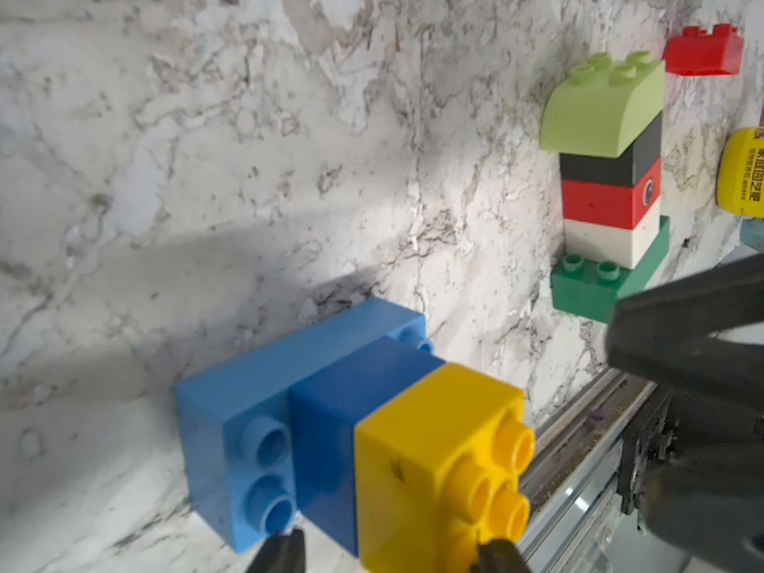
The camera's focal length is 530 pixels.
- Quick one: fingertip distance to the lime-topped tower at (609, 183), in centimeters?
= 17.9
